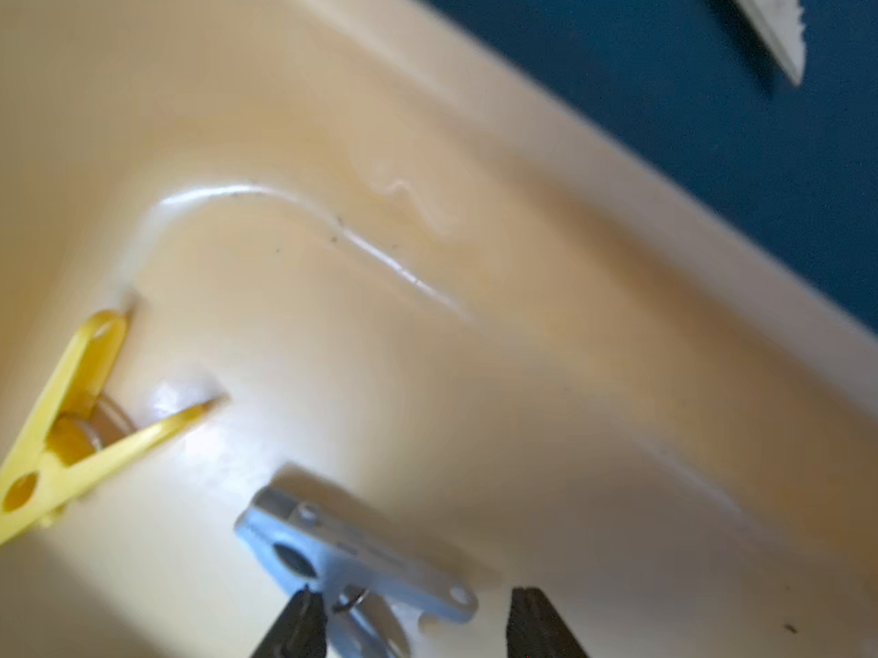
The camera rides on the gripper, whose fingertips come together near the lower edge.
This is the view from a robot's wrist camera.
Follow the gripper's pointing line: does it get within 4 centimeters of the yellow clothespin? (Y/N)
N.
